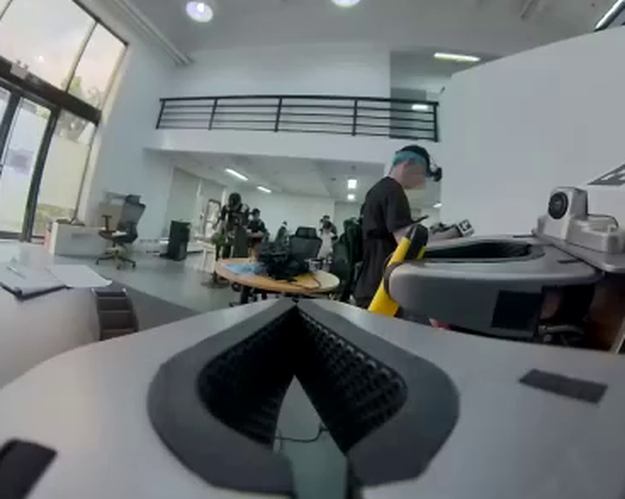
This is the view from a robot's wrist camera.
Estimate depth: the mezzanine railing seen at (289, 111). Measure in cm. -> Roughly 403.4 cm
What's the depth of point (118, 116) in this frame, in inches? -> Roughly 135.7 in
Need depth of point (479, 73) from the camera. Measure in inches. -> Roughly 104.2 in
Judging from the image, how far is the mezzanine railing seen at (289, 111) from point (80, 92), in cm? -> Roughly 374.8 cm
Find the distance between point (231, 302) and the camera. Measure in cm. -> Roughly 320.4 cm
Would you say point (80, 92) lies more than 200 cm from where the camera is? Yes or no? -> Yes
